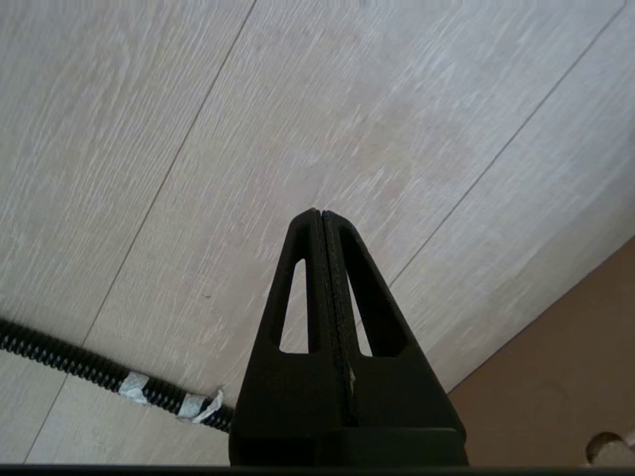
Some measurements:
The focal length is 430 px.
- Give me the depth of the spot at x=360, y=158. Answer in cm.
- roughly 32 centimeters
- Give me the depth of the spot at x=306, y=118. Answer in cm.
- roughly 30 centimeters
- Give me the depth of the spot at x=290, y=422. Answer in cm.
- roughly 7 centimeters
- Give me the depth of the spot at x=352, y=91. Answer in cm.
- roughly 29 centimeters
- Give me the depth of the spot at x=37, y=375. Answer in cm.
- roughly 38 centimeters
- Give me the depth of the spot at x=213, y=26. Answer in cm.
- roughly 26 centimeters
